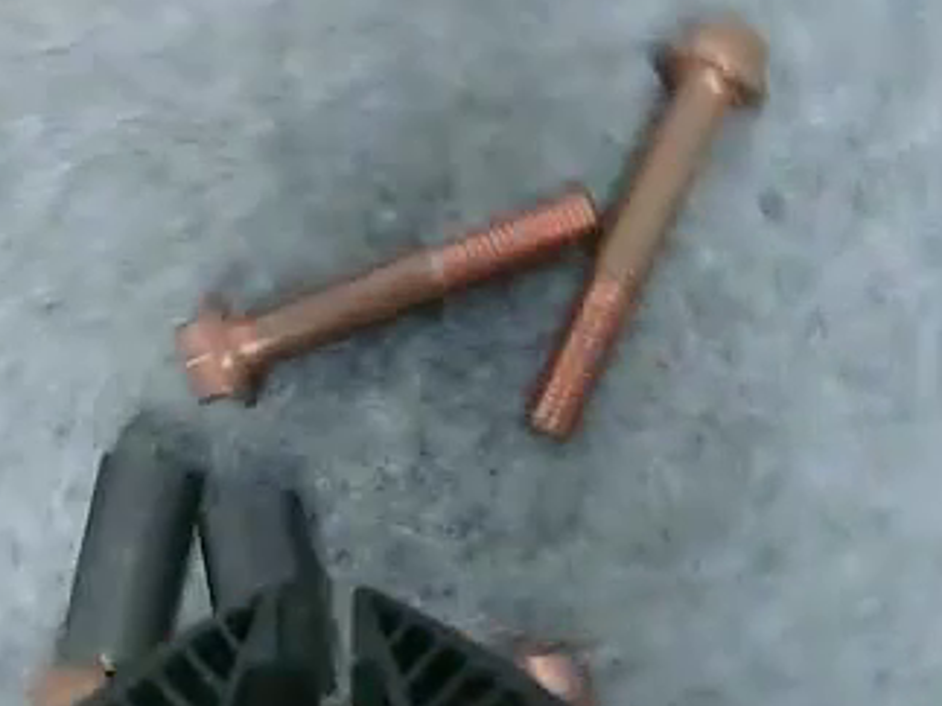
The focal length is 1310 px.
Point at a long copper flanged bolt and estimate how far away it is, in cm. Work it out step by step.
Position in the image: (718, 59)
Opposite edges: (593, 390), (736, 17)
Size in pixels = sqrt((736 - 593)^2 + (390 - 17)^2) = 399 px
Actual size: about 6.8 cm
Distance from the camera = focal length * actual size / size in pixels = 1310 * 6.8 / 399 = 22.3 cm
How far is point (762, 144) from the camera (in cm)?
23.0
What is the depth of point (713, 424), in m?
0.223
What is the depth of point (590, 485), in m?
0.224
